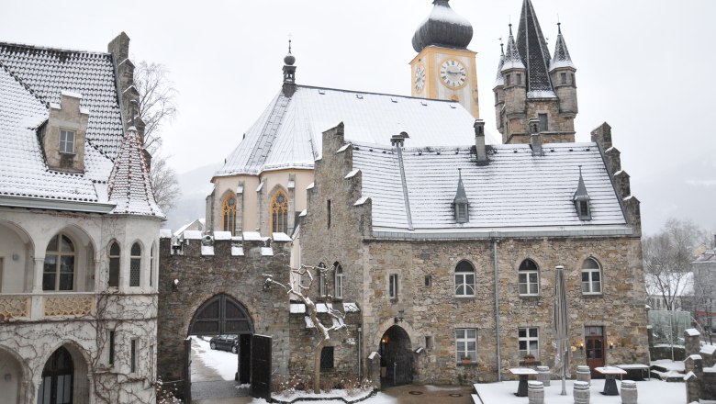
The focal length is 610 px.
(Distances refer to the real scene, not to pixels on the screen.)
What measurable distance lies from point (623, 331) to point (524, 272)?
450 centimetres

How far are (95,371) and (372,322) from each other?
32.4 feet

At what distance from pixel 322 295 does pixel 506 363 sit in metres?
8.31

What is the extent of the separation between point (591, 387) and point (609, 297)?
3.89m

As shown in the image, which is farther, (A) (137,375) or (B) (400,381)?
(B) (400,381)

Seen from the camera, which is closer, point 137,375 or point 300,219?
point 137,375

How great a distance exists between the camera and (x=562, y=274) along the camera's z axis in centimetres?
2041

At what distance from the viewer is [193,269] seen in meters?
20.6

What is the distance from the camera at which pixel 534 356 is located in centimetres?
2386

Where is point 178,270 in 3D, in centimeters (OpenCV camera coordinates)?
(-601, 229, 2034)

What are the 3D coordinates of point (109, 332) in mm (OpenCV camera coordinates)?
(-6938, 3655, 16969)

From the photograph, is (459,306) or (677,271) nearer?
(459,306)

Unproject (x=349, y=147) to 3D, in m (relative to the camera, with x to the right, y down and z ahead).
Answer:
(-0.36, -2.23, 24.81)

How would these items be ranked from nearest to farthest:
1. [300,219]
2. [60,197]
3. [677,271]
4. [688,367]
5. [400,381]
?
[60,197], [688,367], [400,381], [300,219], [677,271]

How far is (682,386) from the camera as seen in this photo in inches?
874

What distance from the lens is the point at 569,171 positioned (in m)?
26.8

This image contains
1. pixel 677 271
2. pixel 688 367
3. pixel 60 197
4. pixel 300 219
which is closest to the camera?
pixel 60 197

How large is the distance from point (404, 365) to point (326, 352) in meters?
3.40

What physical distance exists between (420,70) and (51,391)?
4638 cm

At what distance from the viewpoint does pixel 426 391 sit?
72.3 ft

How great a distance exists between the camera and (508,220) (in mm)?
24938

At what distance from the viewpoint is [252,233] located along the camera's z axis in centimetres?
2217

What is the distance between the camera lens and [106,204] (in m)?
16.9
